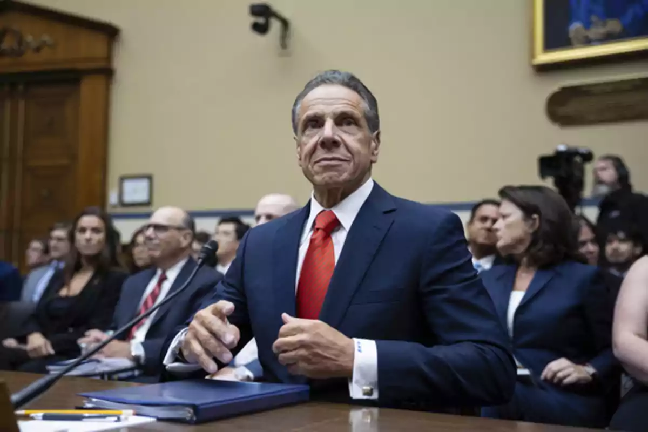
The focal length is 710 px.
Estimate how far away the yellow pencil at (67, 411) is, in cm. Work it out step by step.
Edges: (14, 412), (134, 412)
Real size across the line of sight ≈ 18.0 cm
Size in pixels = 134 - 14 = 120 px
Distance from the camera = focal length * real size / size in pixels = 710 * 18.0 / 120 = 106.5 cm
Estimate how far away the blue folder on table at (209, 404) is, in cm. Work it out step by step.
Edges: (88, 406), (309, 390)
Real size across the line of sight ≈ 34.7 cm
Size in pixels = sqrt((309 - 88)^2 + (406 - 390)^2) = 222 px
Distance from the camera = focal length * real size / size in pixels = 710 * 34.7 / 222 = 111.0 cm
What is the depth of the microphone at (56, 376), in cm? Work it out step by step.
Edges: (13, 409), (217, 248)
Real size across the line of sight ≈ 42.7 cm
Size in pixels = sqrt((217 - 13)^2 + (409 - 248)^2) = 260 px
Distance from the camera = focal length * real size / size in pixels = 710 * 42.7 / 260 = 116.6 cm
